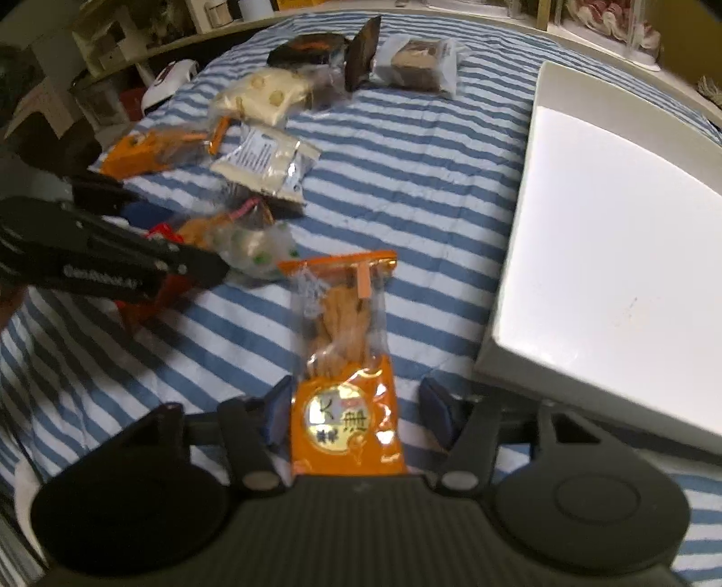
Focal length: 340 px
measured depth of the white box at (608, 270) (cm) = 17.4
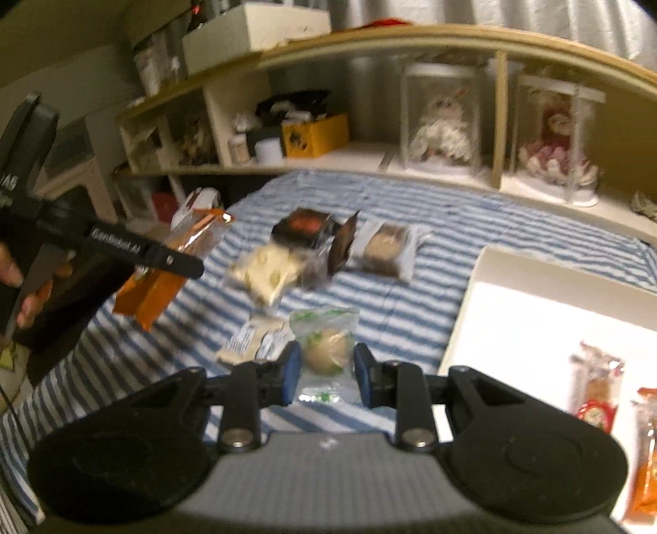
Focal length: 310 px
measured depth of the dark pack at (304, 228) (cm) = 42.1
